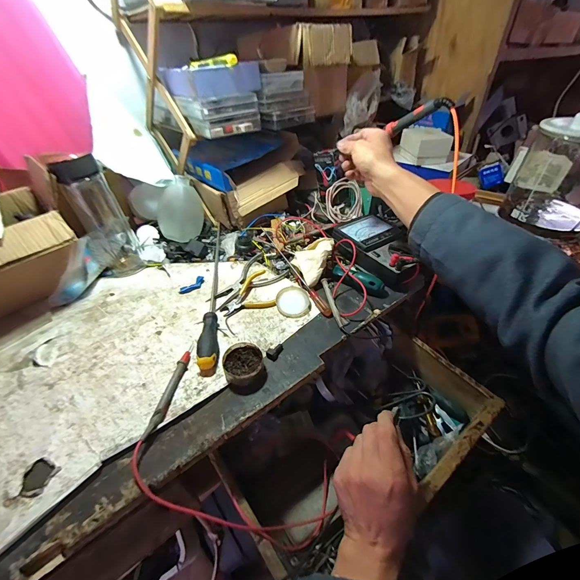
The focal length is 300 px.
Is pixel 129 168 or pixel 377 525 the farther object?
pixel 129 168

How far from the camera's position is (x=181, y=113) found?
0.60m

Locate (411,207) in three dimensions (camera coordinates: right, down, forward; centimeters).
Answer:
(17.1, -11.6, 42.5)

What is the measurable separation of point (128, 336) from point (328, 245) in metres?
0.37

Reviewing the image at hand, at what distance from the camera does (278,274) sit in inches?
22.67

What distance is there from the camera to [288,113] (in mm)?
596

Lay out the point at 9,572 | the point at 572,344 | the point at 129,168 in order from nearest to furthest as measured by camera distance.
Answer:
the point at 572,344 < the point at 9,572 < the point at 129,168

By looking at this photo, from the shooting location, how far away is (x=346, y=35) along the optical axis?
24.61 inches

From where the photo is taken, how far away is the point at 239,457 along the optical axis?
0.45 meters

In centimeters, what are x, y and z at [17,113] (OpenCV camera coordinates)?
(-52.4, -33.8, 60.2)

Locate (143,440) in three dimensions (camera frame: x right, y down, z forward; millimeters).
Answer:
(-166, 170, 346)

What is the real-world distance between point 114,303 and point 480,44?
109.3 centimetres

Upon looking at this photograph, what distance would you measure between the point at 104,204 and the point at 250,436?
478mm

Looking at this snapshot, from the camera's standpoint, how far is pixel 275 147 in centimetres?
66.7

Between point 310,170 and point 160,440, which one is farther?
point 310,170

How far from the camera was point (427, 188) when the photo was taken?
415 millimetres

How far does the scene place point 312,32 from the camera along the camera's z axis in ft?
1.91

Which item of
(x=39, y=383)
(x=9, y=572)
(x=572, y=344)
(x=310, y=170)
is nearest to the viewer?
(x=572, y=344)

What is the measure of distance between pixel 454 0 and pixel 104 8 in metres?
0.84

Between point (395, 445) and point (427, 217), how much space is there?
11.11 inches

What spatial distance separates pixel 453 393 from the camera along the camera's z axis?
520 mm

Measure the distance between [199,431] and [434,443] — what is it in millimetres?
347
